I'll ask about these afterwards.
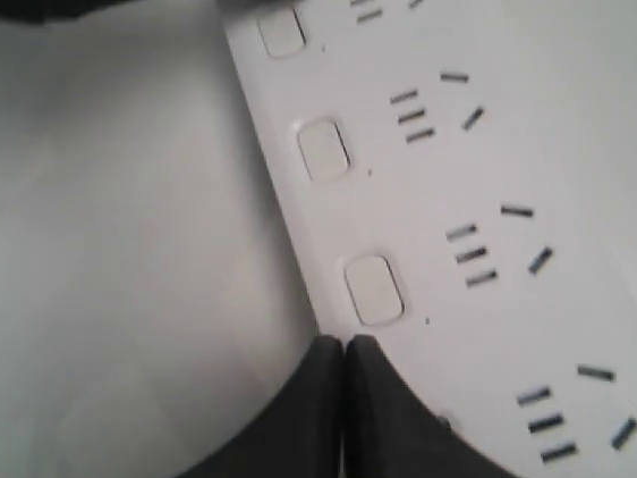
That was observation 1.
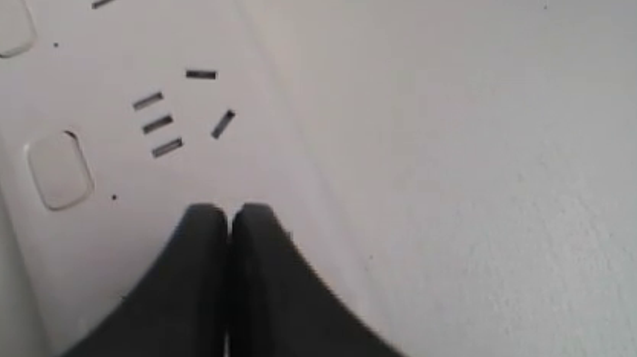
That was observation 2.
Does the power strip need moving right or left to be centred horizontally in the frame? right
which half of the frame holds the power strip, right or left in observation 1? right
